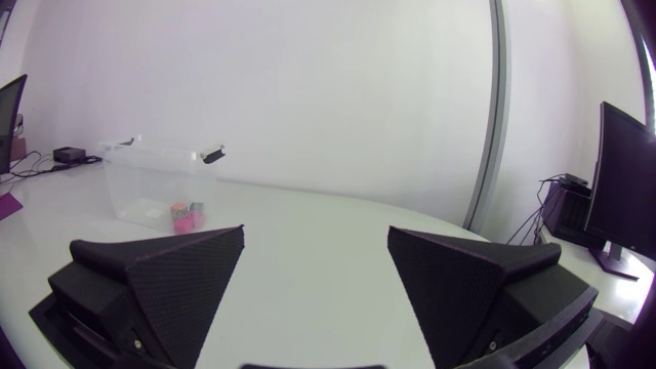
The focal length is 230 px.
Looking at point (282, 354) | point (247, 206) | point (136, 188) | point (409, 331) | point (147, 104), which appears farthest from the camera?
point (147, 104)

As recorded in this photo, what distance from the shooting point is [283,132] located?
77.3 cm

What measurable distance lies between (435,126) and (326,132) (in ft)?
1.331

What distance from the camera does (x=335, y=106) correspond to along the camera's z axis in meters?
0.755

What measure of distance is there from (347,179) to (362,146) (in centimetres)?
12.9

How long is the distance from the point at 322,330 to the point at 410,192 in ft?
2.246

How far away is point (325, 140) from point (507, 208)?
96.7 centimetres

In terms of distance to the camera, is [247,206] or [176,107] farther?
[176,107]

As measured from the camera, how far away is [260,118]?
2.492ft

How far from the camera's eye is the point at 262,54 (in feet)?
2.321

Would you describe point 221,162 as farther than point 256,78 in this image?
Yes

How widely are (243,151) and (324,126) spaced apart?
0.293m

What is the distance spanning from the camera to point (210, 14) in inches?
25.86

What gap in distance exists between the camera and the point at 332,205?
70.4 centimetres

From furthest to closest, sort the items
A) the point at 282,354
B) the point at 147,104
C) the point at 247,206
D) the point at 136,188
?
the point at 147,104, the point at 247,206, the point at 136,188, the point at 282,354

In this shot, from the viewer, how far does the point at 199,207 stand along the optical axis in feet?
1.407

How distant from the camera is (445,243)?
6.1 centimetres

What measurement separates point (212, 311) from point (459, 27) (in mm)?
1073

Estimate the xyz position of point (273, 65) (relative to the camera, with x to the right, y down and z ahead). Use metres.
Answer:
(-0.154, -0.363, 0.718)

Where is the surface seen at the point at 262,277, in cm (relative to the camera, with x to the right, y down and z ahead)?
(-9.1, 17.0, 34.6)

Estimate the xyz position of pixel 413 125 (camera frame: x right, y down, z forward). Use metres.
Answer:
(0.338, -0.169, 0.774)

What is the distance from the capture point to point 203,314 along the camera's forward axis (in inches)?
2.49
